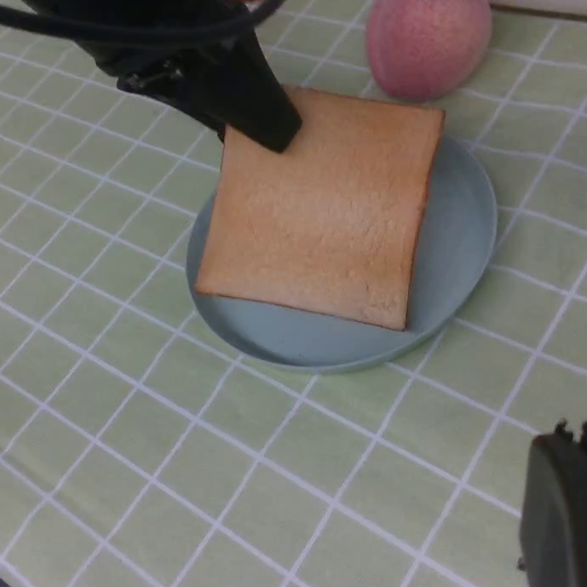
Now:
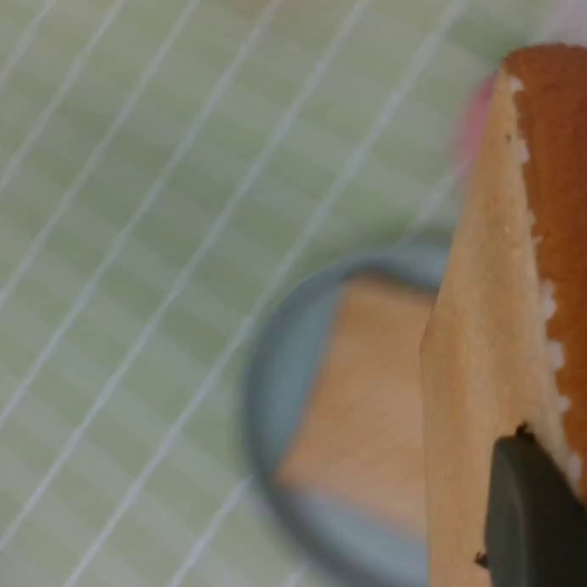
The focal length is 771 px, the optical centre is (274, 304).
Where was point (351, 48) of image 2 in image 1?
[313, 32]
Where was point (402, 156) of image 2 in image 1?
[352, 80]
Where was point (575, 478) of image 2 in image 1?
on the gripper
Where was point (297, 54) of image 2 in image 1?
[274, 40]
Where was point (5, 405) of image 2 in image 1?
[20, 285]
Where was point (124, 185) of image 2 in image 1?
[136, 131]
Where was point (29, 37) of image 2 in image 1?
[68, 62]
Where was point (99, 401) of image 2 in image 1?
[104, 267]
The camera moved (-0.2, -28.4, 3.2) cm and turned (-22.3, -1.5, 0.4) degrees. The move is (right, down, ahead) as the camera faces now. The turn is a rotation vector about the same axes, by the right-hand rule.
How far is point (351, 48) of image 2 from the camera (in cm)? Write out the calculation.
Match in image 1: (313, 32)
Lens distortion: small
Corrected for the turn = (313, 32) rotated by (22.3, 1.5, -0.4) degrees = (343, -385)
Parallax in y = -385 - 48 = -433 px
Pixels from centre = -385 - 304 = -689 px
Depth = (focal length × move down - pixels from centre × move ahead) / parallax = (771 × (-28.4) - (-689) × 3.2) / (-433) = (-21896.4 - (-2204.8)) / (-433) = -19691.6 / (-433) = 45.5 cm
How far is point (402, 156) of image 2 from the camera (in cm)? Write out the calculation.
Match in image 1: (352, 80)
Lens distortion: small
Corrected for the turn = (352, 80) rotated by (22.3, 1.5, -0.4) degrees = (390, -312)
Parallax in y = -312 - 156 = -468 px
Pixels from centre = -312 - 304 = -616 px
Depth = (focal length × move down - pixels from centre × move ahead) / parallax = (771 × (-28.4) - (-616) × 3.2) / (-468) = (-21896.4 - (-1971.2)) / (-468) = -19925.2 / (-468) = 42.6 cm
